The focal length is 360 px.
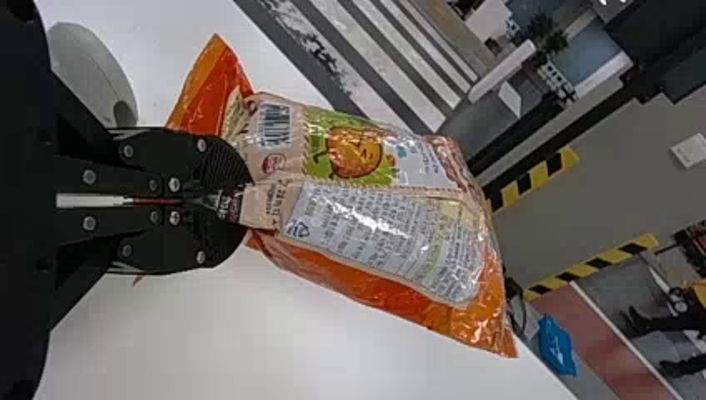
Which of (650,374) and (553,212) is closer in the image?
(553,212)

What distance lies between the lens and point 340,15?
323.1 cm

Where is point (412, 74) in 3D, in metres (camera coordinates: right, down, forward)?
(0.532, -1.238, 3.597)

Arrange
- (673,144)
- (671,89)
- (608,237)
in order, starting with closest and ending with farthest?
(671,89)
(673,144)
(608,237)

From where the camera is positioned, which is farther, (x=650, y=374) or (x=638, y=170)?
(x=650, y=374)

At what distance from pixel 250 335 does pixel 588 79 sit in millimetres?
14011

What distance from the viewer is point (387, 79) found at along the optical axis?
3.076 m

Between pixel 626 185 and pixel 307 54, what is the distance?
2008mm

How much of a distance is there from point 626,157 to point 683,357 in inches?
154.52

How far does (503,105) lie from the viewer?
5852mm

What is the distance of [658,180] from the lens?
178.4 centimetres

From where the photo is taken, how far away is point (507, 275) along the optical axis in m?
2.327

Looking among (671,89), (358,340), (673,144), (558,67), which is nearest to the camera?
(358,340)

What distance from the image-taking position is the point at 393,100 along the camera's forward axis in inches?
113.72

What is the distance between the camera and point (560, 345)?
2154 millimetres

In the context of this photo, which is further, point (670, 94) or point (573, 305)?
point (573, 305)

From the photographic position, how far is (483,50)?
7.060m

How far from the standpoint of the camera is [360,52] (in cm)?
303.0

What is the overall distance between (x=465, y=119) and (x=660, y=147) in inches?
90.84

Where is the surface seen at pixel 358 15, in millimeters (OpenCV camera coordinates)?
(2, -1823, 3595)

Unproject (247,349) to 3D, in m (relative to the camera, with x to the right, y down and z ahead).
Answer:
(-0.107, 0.145, 0.346)

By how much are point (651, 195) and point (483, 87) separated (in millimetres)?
3080

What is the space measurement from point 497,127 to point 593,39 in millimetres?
9315
